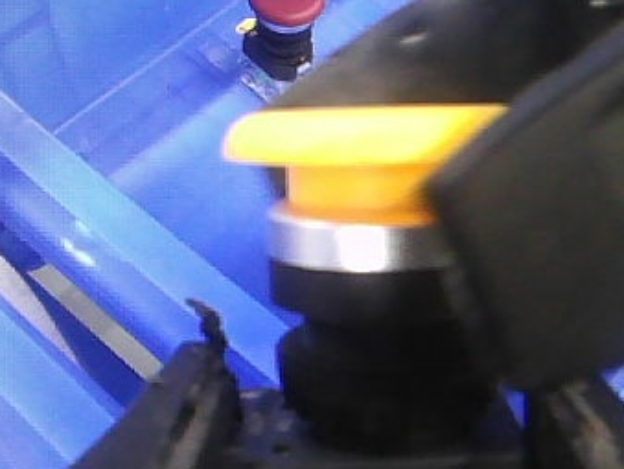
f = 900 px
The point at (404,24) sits 13.6 cm from the camera.
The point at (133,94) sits 49.6 cm from the camera.
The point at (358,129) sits 10.5 cm from the camera.
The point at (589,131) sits 7.3 cm from the camera.
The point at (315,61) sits 51.7 cm from the camera.
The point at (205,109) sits 49.4 cm from the camera.
